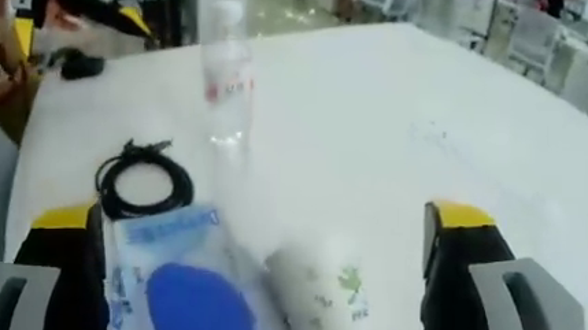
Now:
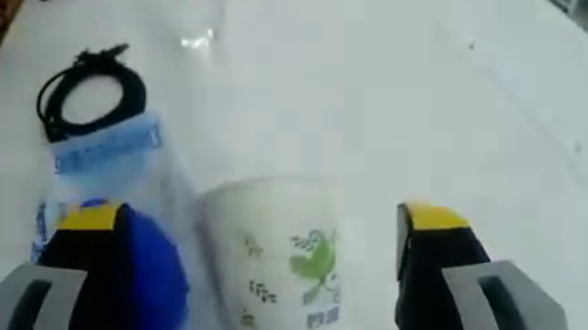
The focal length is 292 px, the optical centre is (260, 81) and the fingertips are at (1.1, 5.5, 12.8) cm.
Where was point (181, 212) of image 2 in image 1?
[243, 270]
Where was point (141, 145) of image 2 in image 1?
[203, 223]
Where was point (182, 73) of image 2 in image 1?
[217, 165]
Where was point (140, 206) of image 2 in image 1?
[210, 266]
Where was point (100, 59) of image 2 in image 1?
[147, 151]
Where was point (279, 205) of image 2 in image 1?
[328, 247]
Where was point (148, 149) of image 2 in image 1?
[209, 226]
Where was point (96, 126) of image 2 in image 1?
[156, 209]
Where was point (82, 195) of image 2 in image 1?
[157, 260]
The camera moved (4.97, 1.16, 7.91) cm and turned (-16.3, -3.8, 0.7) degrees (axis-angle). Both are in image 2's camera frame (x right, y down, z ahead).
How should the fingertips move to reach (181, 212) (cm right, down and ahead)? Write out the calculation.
Match in image 1: (243, 270)
Lens distortion: significant, but it mostly cancels in the depth
Without the rotation = (243, 270) rotated by (16.3, 3.8, -0.7) degrees = (265, 168)
Parallax in x = 265 − 181 = 84 px
Pixels from centre = 265 − 260 = 5 px
Depth = (focal length × move right − pixels from centre × move ahead) / parallax = (292 × 4.97 − 5 × 7.91) / 84 = (1451.24 − 39.55) / 84 = 1411.69 / 84 = 16.8 cm
Right of the camera ≈ -5.1 cm
Down from the camera ≈ 8.4 cm
Offset = (right, down, depth) − fingertips = (-5.1, 8.4, 16.8) − (1.1, 5.5, 12.8) = (-6.2, 2.9, 4.0) cm
Between the fingers? no
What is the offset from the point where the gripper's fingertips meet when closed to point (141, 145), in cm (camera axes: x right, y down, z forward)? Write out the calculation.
Match in image 1: (203, 223)
Lens distortion: significant, but it mostly cancels in the depth
Without the rotation = (203, 223) rotated by (16.3, 3.8, -0.7) degrees = (228, 130)
Parallax in x = 228 − 141 = 87 px
Pixels from centre = 228 − 260 = -32 px
Depth = (focal length × move right − pixels from centre × move ahead) / parallax = (292 × 4.97 − (-32) × 7.91) / 87 = (1451.24 − (-253.12)) / 87 = 1704.36 / 87 = 19.6 cm
Right of the camera ≈ -8.6 cm
Down from the camera ≈ 4.7 cm
Offset = (right, down, depth) − fingertips = (-8.6, 4.7, 19.6) − (1.1, 5.5, 12.8) = (-9.7, -0.8, 6.8) cm
Between the fingers? no
